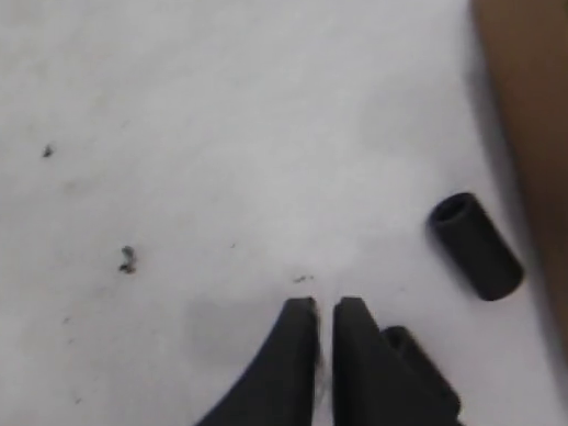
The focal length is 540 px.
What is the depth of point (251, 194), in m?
0.174
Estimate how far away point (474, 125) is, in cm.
18.8
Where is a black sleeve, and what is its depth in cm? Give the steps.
Pixel: (474, 244)
Edges: (443, 200), (508, 295)
Size in pixels = sqrt((508 - 443)^2 + (295 - 200)^2) = 115 px
True size: about 3.9 cm
Depth = focal length * true size / size in pixels = 540 * 3.9 / 115 = 18.3 cm
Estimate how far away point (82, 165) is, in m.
0.160
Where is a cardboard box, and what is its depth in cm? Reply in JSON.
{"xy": [536, 150], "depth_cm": 17.5}
